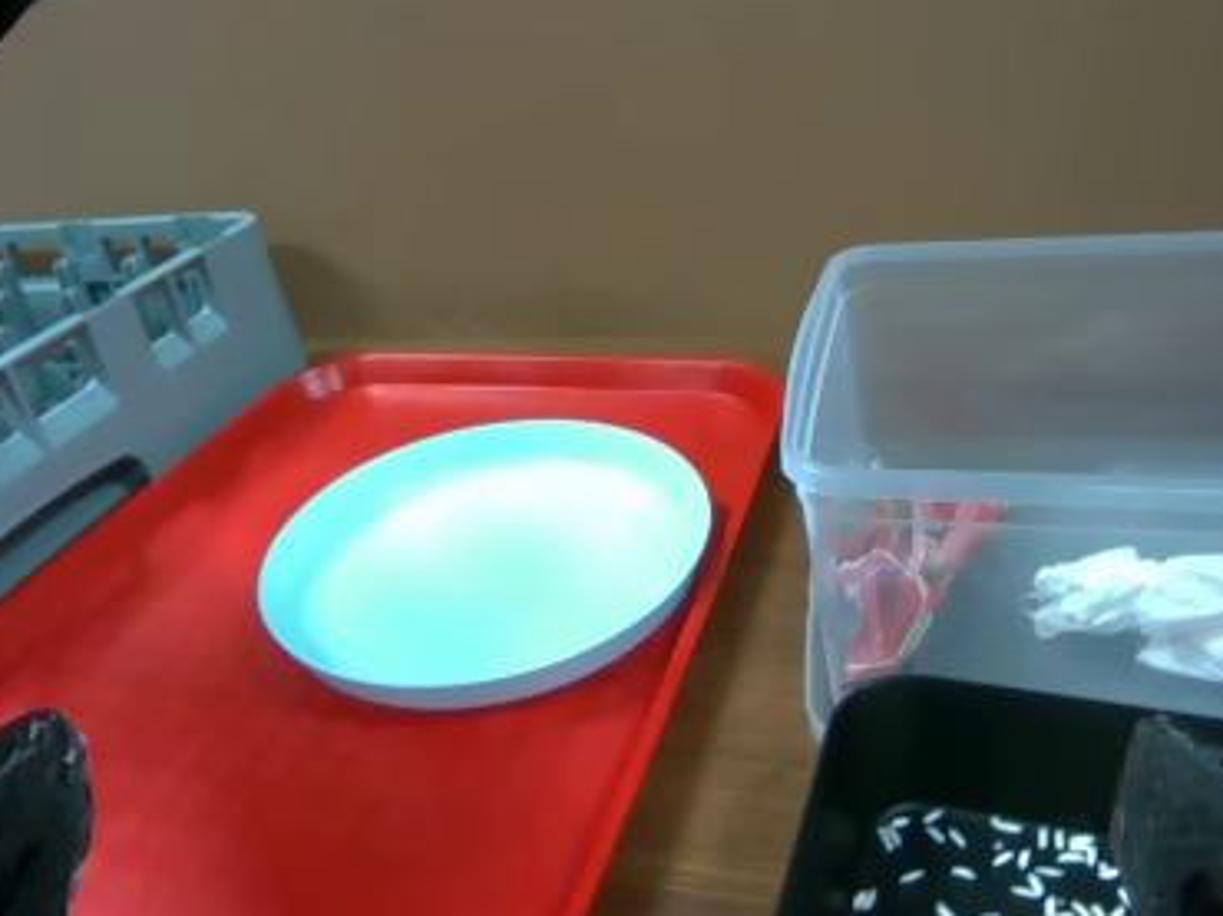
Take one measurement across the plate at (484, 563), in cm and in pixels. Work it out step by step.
True size ≈ 18.5 cm
Edges: (261, 615), (713, 515)
Apparent size = √((713 − 261)² + (615 − 515)²) = 463 px
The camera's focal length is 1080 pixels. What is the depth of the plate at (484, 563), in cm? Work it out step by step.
Distance = focal length × true size / apparent size = 1080 × 18.5 / 463 = 43.2 cm
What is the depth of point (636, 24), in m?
0.560
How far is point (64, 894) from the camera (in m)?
0.092
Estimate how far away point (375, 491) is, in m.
0.502
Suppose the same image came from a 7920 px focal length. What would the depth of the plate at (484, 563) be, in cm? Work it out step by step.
Distance = focal length × true size / apparent size = 7920 × 18.5 / 463 = 316.5 cm
